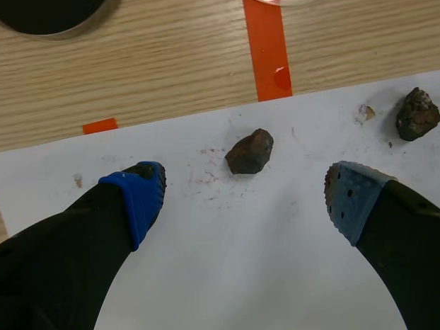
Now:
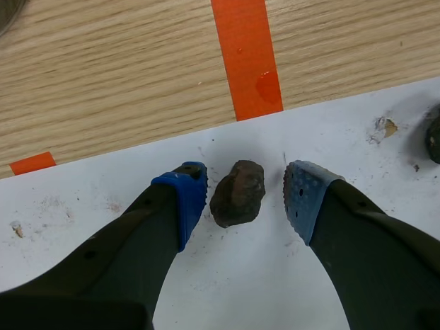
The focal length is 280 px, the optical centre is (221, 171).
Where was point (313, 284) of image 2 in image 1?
[312, 239]
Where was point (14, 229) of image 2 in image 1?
[75, 180]
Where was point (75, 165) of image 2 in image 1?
[133, 129]
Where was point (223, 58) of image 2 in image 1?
[251, 56]
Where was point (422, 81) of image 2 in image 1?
[391, 80]
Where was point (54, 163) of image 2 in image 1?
[117, 126]
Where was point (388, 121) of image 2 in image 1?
[367, 107]
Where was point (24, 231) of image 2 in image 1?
[83, 183]
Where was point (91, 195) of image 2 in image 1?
[142, 153]
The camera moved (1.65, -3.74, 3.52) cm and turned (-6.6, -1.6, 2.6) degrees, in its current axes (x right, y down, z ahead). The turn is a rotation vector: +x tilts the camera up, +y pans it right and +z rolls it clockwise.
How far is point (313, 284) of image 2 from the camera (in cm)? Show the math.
Match in image 1: (312, 239)
Lens distortion: small
Without the rotation = (312, 239) rotated by (6.6, 1.6, -2.6) degrees = (321, 202)
Parallax in y = 202 − 284 = -82 px
Pixels from centre = 202 − 171 = 31 px
Depth = (focal length × move down − pixels from centre × move ahead) / parallax = (280 × (-3.74) − 31 × 3.52) / (-82) = (-1047.2 − 109.12) / (-82) = -1156.32 / (-82) = 14.1 cm
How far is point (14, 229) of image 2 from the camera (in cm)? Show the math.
Match in image 1: (75, 180)
Lens distortion: small
Without the rotation = (75, 180) rotated by (6.6, 1.6, -2.6) degrees = (84, 154)
Parallax in y = 154 − 229 = -75 px
Pixels from centre = 154 − 171 = -17 px
Depth = (focal length × move down − pixels from centre × move ahead) / parallax = (280 × (-3.74) − (-17) × 3.52) / (-75) = (-1047.2 − (-59.84)) / (-75) = -987.36 / (-75) = 13.2 cm
